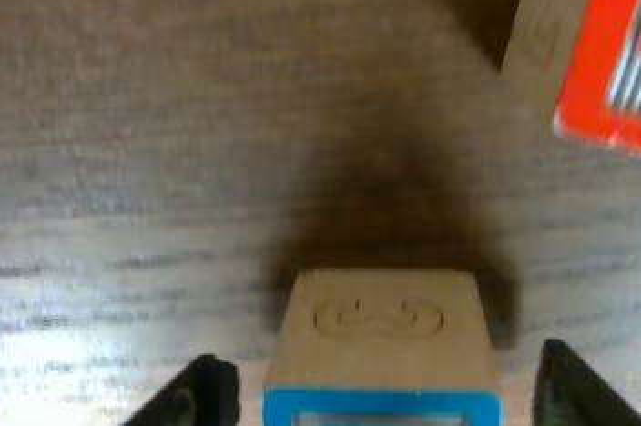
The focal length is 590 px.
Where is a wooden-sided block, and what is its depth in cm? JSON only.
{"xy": [383, 405], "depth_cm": 7.3}
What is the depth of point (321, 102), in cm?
9.2
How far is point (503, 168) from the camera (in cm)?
9.4
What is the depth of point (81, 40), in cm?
9.1
